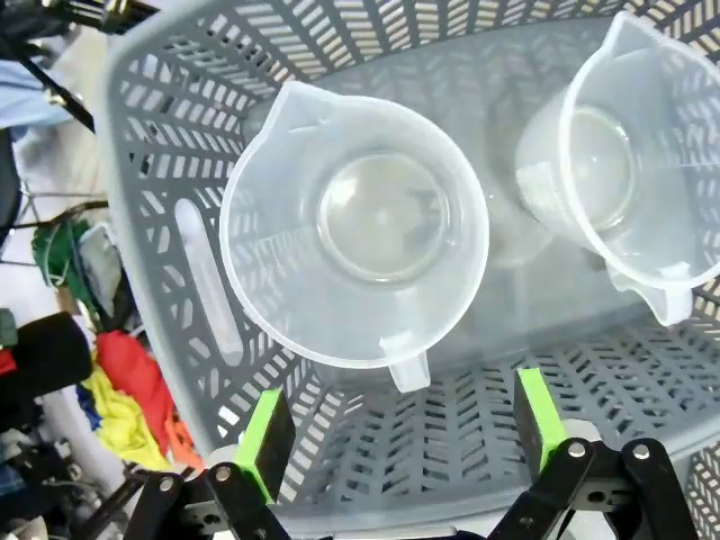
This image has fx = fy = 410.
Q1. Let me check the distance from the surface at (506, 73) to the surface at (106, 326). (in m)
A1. about 1.383 m

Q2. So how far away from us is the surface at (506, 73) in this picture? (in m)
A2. about 0.218 m

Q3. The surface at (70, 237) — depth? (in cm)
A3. about 116.0 cm

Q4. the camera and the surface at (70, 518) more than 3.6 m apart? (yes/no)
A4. no

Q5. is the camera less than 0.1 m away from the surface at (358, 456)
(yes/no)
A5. no

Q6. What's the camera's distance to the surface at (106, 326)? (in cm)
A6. about 118.0 cm

